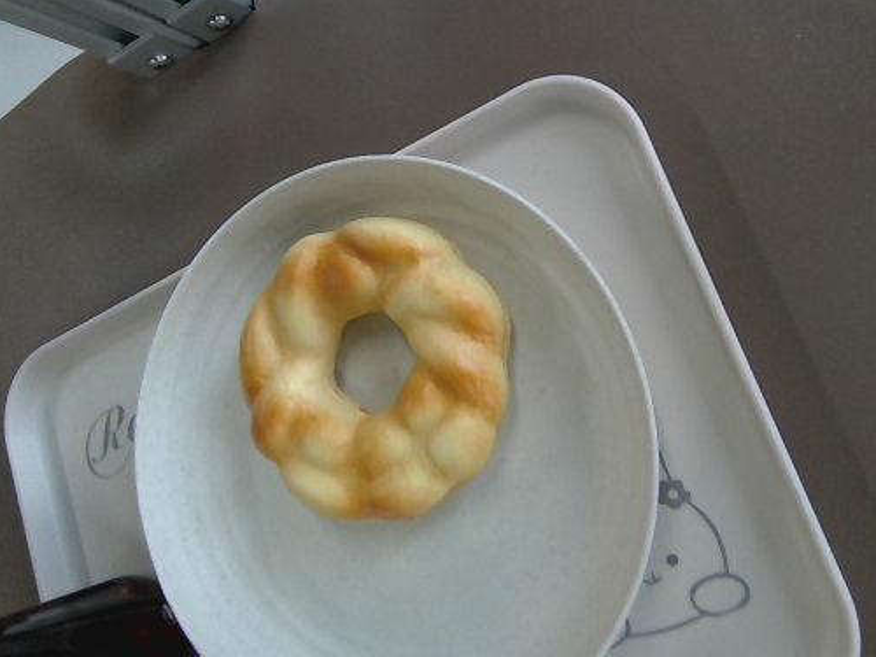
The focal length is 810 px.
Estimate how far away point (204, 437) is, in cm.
30.1
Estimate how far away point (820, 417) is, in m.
0.244
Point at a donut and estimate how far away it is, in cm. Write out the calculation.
Location: (354, 463)
Edge pixels: (374, 218), (374, 517)
Apparent size = 517 - 218 = 299 px
Physical size ~ 9.4 cm
Depth = focal length * physical size / apparent size = 810 * 9.4 / 299 = 25.5 cm
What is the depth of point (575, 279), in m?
0.263
